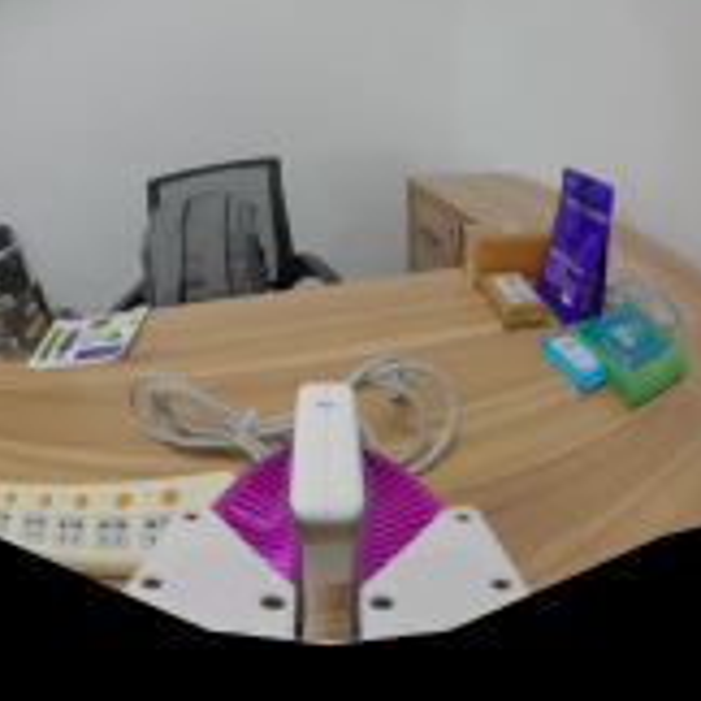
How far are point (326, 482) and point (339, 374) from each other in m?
0.29

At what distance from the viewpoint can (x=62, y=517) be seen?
20.7 cm

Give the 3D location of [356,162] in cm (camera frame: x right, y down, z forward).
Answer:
(3.5, -78.3, 144.9)

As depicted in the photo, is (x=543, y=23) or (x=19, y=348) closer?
(x=19, y=348)

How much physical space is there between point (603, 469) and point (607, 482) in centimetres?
1.5

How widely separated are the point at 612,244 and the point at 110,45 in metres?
1.87

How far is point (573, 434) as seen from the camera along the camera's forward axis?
30.5 cm

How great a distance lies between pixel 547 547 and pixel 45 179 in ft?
6.48

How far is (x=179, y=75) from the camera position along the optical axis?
3.534 ft

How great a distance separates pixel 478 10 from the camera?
996 mm

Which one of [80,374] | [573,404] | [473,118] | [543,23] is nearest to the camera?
[573,404]

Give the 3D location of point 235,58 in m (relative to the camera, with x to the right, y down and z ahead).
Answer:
(-0.437, -1.118, 1.091)

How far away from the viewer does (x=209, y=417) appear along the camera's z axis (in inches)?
13.81

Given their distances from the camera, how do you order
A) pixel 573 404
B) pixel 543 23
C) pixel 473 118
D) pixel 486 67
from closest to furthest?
pixel 573 404 → pixel 543 23 → pixel 486 67 → pixel 473 118

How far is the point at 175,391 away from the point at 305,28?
150.0 cm

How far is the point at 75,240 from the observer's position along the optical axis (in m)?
1.35

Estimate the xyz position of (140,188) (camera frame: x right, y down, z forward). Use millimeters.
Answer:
(-883, -660, 1307)

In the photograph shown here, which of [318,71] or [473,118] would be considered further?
[473,118]

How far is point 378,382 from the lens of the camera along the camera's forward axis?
0.30 metres

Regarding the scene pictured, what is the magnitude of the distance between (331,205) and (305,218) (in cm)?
12.6

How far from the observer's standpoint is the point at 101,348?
457 millimetres

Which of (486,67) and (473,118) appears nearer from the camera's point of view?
(486,67)

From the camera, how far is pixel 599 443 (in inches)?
11.40
